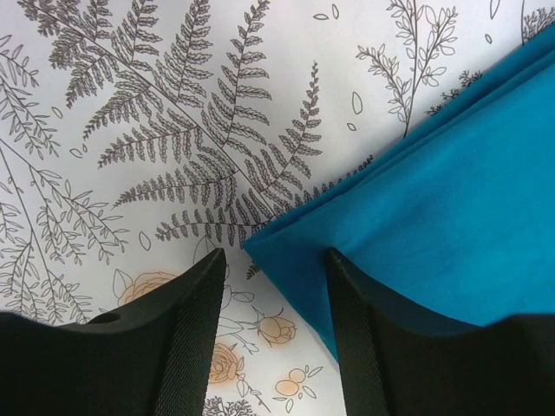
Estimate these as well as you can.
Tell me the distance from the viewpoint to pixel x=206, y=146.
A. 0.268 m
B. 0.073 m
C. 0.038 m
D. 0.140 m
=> D. 0.140 m
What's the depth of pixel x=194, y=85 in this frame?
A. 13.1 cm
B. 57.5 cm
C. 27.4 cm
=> A. 13.1 cm
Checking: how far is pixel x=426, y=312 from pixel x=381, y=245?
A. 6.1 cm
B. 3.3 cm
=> A. 6.1 cm
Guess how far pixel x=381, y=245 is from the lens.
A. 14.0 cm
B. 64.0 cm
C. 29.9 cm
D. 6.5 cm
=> A. 14.0 cm
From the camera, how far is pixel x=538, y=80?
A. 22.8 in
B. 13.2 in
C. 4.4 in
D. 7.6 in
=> C. 4.4 in
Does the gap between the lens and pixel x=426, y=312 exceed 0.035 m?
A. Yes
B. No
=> A. Yes
